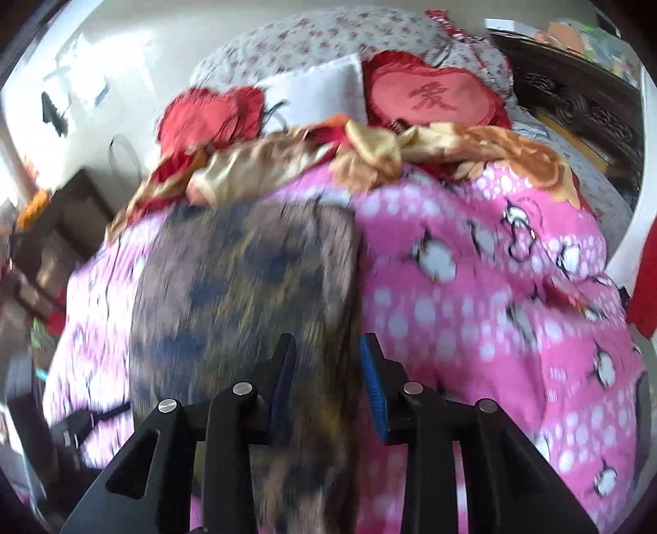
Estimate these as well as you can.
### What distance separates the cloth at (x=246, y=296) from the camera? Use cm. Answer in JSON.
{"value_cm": 15.9}

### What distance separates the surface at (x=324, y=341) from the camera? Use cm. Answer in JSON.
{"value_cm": 14.0}

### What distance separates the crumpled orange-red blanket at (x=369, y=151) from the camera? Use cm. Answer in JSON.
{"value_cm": 28.1}

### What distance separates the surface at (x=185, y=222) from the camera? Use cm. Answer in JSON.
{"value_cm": 22.2}

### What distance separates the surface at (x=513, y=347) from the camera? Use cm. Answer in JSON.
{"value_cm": 15.2}

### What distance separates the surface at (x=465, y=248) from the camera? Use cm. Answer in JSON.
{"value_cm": 21.4}

